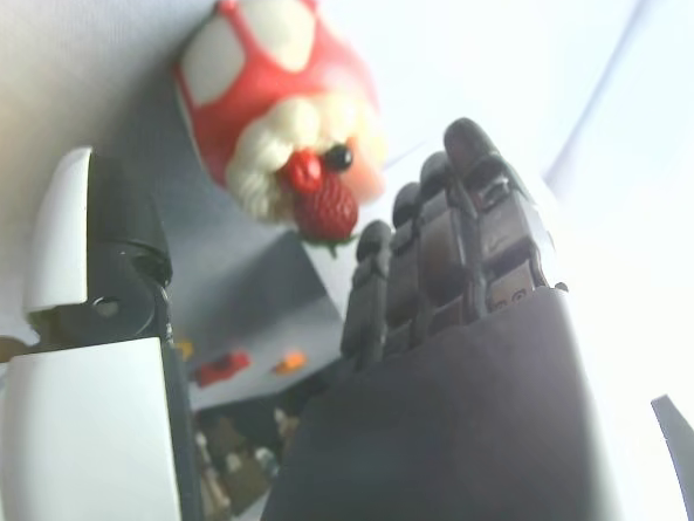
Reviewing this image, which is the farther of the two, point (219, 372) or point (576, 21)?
point (219, 372)

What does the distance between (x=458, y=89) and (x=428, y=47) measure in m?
0.044

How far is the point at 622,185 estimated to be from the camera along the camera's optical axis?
35.4 centimetres

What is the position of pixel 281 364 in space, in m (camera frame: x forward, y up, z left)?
(0.628, -0.170, 0.106)

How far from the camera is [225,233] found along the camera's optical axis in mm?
228

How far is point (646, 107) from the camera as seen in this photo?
0.924 ft

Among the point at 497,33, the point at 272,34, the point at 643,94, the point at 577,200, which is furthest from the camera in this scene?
the point at 577,200

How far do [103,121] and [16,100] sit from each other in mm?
23

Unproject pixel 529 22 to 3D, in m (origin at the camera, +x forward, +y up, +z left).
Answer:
(0.201, 0.124, -0.095)

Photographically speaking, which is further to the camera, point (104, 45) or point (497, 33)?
point (497, 33)

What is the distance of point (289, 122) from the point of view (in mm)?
113

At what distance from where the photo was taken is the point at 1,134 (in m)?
0.124

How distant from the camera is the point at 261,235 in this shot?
248 millimetres

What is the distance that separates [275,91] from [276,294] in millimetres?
253

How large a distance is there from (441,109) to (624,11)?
0.139 m

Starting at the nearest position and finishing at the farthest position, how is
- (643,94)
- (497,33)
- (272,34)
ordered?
(272,34) < (497,33) < (643,94)

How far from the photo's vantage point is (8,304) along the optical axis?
0.193m

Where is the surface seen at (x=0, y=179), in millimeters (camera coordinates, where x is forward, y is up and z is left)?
(136, 27, 115)

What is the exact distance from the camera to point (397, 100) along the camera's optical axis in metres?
0.199

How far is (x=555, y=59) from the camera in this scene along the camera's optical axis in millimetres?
239

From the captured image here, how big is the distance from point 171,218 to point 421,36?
0.142 metres

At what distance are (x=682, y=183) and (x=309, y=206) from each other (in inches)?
13.26
